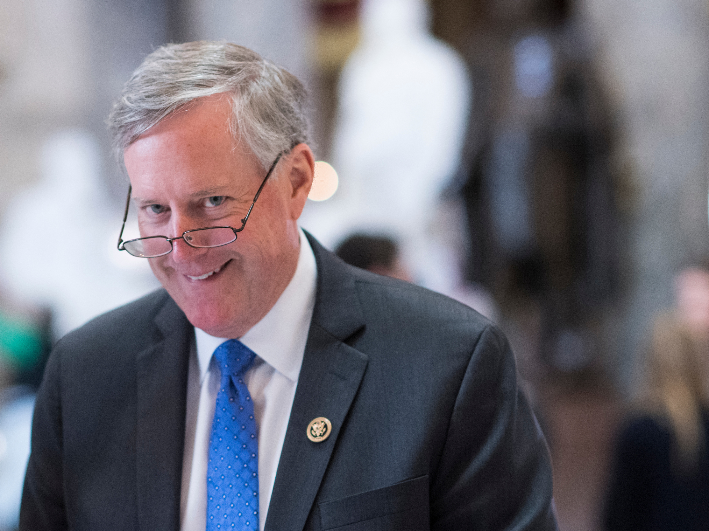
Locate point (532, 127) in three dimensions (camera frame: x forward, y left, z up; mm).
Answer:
(16427, -1891, 1467)

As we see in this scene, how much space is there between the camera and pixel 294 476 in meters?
2.68

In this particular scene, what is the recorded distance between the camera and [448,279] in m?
10.6

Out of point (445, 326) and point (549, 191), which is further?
point (549, 191)

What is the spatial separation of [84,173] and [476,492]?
369 inches

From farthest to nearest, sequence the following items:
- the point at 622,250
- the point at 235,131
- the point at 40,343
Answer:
the point at 622,250
the point at 40,343
the point at 235,131

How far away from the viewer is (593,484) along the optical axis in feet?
39.5

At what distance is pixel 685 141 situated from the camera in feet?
44.7

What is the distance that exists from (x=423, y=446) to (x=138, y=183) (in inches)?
26.1

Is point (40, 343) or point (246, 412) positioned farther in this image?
point (40, 343)

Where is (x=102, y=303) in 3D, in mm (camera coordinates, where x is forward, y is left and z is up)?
(11097, 1810, -275)

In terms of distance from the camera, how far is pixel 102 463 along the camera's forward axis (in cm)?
296

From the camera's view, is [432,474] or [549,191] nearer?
[432,474]

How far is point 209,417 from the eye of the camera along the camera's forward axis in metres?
3.00

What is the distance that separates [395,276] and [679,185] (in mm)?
8954

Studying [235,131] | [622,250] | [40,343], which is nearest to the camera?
[235,131]

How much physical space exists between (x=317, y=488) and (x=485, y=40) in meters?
14.6

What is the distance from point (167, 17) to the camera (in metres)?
14.6

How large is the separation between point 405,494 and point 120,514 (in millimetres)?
584

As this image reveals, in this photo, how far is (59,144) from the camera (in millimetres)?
11877

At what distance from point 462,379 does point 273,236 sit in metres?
0.42

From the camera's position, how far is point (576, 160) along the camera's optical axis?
1655 cm

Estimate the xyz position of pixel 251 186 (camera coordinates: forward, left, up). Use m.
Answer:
(2.68, 0.18, 0.14)
